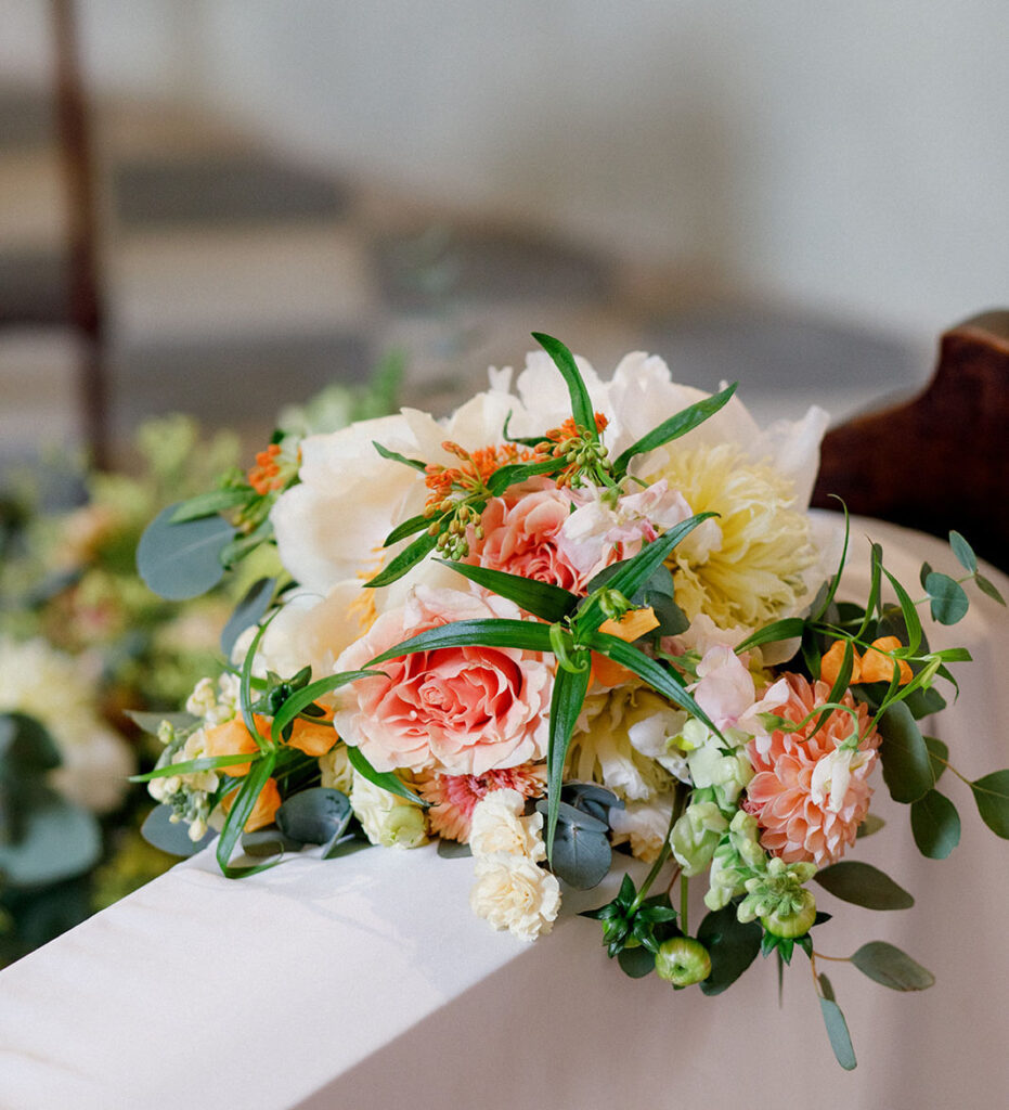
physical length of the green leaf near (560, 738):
8.9 cm
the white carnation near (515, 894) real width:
3.7 cm
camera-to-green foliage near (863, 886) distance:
73.8 cm
